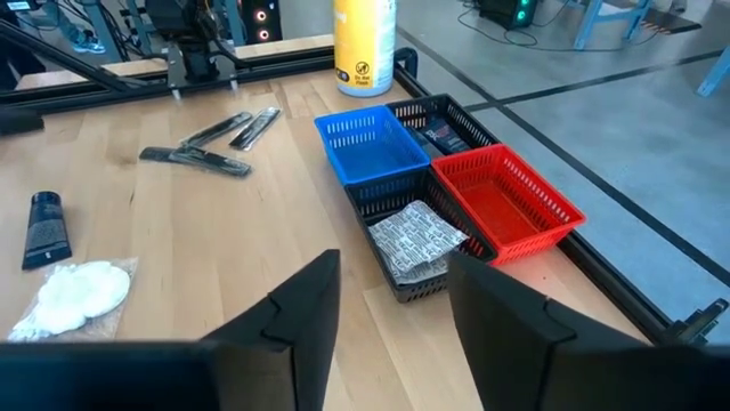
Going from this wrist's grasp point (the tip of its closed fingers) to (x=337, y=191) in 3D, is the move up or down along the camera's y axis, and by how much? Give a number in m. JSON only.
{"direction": "up", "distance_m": 0.037}

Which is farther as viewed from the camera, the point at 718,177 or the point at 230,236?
the point at 718,177

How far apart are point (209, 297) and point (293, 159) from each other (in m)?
0.24

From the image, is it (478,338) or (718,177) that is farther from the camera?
(718,177)

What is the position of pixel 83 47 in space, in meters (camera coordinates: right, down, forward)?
(-1.900, -1.075, 2.499)

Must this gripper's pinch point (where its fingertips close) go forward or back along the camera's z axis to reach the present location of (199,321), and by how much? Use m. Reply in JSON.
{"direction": "forward", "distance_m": 0.259}

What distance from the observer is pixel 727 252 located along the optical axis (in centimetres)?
146.3

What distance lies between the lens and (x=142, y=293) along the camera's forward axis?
0.39m

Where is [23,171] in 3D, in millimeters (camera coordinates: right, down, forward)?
(-493, -48, 533)

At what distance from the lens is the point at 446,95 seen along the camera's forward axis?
1.911 feet

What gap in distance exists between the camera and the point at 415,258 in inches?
15.13

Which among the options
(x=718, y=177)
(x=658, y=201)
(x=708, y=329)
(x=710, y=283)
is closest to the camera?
(x=708, y=329)

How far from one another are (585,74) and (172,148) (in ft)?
9.44

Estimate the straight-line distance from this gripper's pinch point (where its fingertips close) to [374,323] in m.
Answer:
0.28

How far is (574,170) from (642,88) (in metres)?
1.20

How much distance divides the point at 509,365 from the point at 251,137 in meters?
0.58

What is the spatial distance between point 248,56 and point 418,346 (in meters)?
0.70

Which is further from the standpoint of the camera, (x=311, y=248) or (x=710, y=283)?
(x=710, y=283)

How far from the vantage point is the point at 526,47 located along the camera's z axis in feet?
9.65

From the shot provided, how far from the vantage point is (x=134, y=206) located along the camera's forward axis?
1.592 feet

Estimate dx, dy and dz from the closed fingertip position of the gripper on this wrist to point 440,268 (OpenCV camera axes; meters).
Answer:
(0.070, 0.047, 0.271)

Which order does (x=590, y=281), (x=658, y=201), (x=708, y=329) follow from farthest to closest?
(x=658, y=201)
(x=590, y=281)
(x=708, y=329)

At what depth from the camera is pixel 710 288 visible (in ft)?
4.42

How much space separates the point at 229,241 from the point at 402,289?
0.714 feet

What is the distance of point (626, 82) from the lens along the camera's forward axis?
8.222 ft

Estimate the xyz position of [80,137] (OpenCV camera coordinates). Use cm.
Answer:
(-45.9, -11.0, 59.7)

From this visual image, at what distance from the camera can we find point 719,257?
1444mm
